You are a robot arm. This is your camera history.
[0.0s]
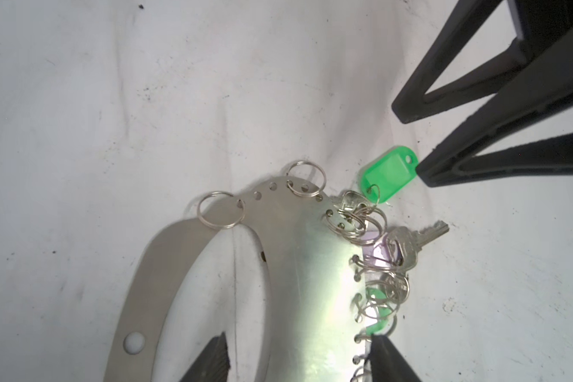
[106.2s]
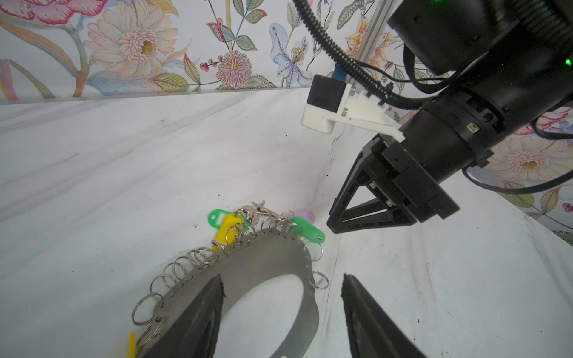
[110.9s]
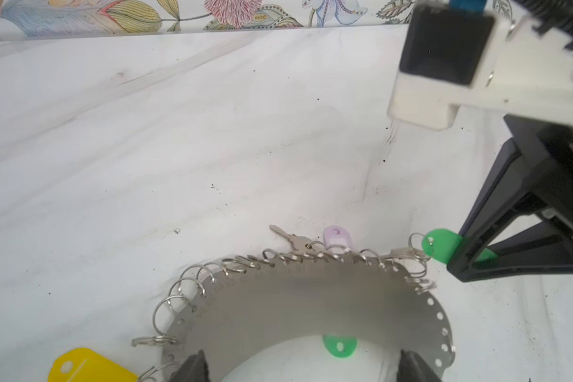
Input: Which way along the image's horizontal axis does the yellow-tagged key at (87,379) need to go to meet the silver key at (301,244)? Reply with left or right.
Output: right
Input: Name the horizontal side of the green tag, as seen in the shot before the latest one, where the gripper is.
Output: left
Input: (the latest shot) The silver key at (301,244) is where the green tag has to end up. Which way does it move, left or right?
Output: left
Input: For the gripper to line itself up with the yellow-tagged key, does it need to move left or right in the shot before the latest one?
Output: left
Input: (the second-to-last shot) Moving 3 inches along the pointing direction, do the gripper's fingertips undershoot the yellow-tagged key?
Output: yes
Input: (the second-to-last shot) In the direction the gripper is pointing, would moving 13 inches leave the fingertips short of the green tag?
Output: no
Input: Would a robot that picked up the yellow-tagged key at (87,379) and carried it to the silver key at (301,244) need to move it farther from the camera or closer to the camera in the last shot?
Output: farther
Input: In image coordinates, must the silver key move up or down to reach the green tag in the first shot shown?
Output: up
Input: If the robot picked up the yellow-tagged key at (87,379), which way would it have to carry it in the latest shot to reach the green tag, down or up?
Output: up
